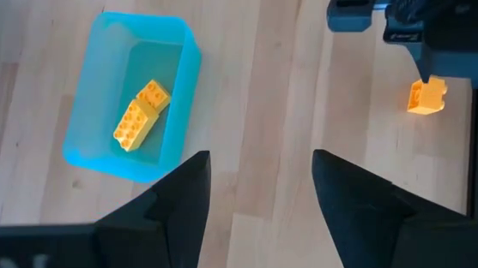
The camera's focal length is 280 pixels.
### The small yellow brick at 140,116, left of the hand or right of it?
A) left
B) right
A) left

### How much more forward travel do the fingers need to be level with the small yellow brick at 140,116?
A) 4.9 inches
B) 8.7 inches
B) 8.7 inches

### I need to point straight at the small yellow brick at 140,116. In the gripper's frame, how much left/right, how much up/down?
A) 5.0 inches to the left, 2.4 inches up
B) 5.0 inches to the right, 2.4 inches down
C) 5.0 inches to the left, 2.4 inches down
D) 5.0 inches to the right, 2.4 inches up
C) 5.0 inches to the left, 2.4 inches down

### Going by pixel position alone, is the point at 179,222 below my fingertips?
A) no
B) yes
B) yes

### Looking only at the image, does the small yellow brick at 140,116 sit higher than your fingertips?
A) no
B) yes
B) yes

